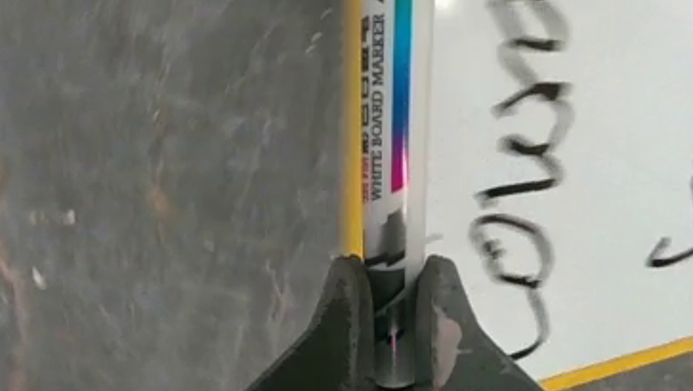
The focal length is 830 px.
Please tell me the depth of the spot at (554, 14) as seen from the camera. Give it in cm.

23.9 centimetres

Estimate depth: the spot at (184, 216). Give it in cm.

47.8 centimetres

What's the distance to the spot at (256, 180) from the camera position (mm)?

461 millimetres

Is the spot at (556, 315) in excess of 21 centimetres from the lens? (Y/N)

Y

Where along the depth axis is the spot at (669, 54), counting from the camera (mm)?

266 millimetres

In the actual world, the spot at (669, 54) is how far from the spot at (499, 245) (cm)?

8.8 centimetres

